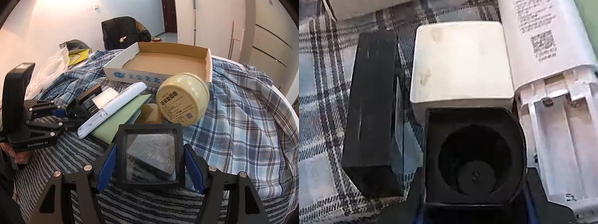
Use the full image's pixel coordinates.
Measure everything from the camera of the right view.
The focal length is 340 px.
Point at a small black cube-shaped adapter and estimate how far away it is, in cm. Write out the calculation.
Pixel: (474, 157)
Edges: (424, 158), (524, 158)
Span in the image = 524 - 424 = 100 px
Physical span ≈ 3.0 cm
Distance from the camera = focal length · physical span / span in the image = 340 · 3.0 / 100 = 10.2 cm
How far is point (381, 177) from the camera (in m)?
0.121
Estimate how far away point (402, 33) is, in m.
0.193
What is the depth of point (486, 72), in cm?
15.3
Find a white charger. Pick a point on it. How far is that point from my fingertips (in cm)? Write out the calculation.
Where the fingertips would meet: pixel (475, 178), depth ≈ 13.1 cm
White charger: pixel (460, 62), depth ≈ 15.6 cm
Forward = object depth - fingertip depth = 15.6 - 13.1 = 2.5 cm
Right of the fingertips ≈ -0.7 cm
Down from the fingertips ≈ -4.7 cm
Distance = √(forward² + right² + down²) = √(2.5² + (-0.7)² + (-4.7)²) = 5.4 cm
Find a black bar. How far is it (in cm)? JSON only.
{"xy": [372, 112], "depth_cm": 12.6}
